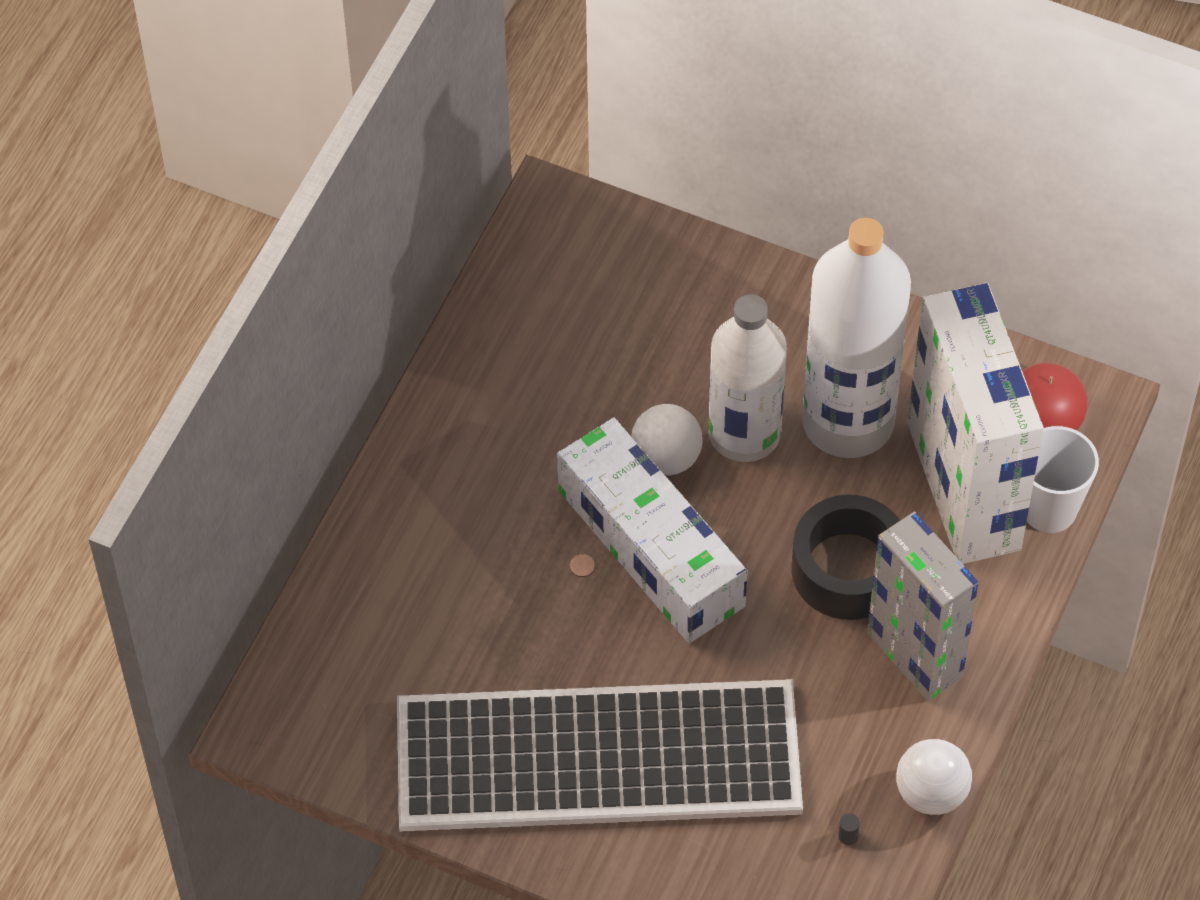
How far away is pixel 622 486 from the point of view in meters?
3.366

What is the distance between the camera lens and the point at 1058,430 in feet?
11.064

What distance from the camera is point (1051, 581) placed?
3391 mm

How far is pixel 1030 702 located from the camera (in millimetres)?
4311

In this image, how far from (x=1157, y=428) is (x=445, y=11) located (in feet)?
3.260

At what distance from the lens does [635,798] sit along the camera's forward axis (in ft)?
10.699

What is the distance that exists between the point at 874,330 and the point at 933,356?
0.219ft

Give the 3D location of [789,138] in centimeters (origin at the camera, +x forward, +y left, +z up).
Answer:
(373.5, -19.2, 31.6)

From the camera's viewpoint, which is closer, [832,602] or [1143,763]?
[832,602]

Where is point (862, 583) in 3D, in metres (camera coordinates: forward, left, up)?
(3.337, -0.238, -0.121)

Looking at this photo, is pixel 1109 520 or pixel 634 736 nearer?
pixel 634 736

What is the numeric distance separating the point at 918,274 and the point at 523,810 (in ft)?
2.830

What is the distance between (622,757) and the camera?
328.2 cm

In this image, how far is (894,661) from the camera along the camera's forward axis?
131.68 inches

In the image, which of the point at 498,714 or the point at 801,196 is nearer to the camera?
the point at 498,714

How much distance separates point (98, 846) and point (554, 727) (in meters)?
1.086

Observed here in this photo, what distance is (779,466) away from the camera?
3.457 metres
